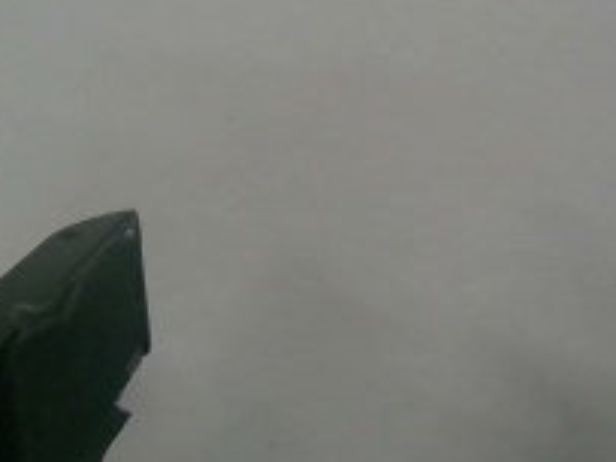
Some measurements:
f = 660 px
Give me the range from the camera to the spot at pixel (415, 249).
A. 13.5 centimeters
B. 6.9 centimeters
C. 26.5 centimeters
A
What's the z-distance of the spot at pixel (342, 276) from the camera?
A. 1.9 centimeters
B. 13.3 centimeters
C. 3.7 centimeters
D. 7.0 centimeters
B
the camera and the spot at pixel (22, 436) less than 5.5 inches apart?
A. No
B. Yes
B
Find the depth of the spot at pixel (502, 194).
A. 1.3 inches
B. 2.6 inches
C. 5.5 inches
C
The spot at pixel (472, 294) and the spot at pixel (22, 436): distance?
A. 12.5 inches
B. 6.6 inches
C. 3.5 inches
C
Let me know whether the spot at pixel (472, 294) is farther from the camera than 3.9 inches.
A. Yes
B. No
A
